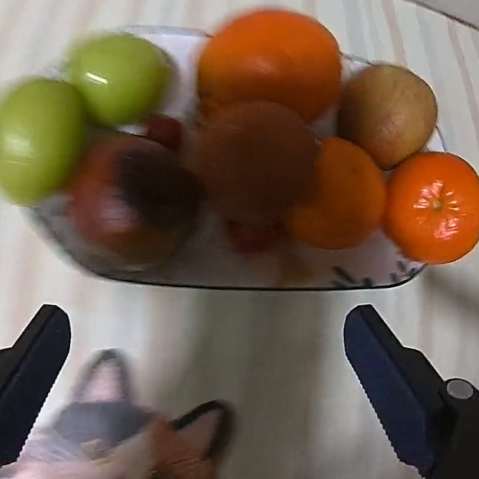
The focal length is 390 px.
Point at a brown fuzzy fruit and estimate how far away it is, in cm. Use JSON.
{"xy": [254, 164], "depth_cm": 15.6}
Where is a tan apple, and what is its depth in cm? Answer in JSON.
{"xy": [390, 116], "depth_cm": 19.9}
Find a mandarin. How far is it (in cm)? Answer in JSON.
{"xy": [434, 208], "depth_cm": 17.9}
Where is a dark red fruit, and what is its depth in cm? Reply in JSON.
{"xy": [133, 202], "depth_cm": 16.0}
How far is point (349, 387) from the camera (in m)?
0.215
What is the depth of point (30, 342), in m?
0.086
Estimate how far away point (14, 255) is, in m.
0.213
